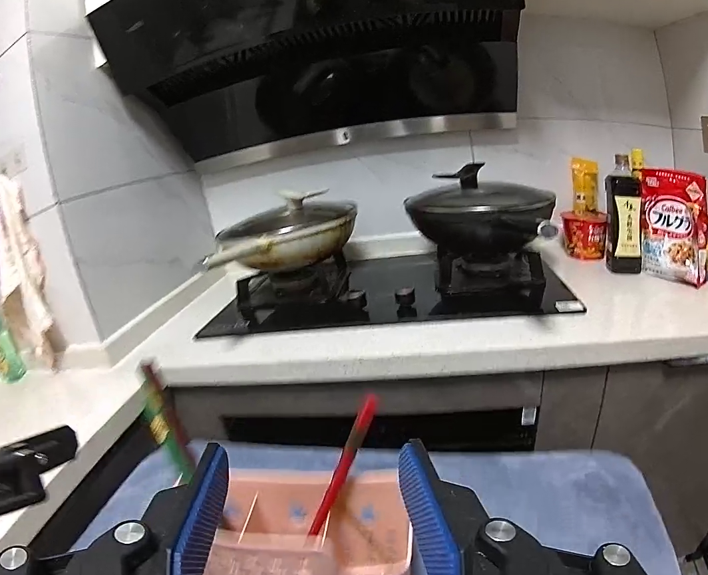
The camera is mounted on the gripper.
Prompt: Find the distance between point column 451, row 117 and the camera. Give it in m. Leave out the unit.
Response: 0.966

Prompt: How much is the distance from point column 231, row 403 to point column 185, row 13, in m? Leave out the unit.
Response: 0.805

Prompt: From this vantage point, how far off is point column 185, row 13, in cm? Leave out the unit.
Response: 66.9

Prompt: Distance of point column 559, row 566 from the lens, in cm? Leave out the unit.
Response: 6.4

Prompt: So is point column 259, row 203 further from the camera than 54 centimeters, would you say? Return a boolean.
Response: True

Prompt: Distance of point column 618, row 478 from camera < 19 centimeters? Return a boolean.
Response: False

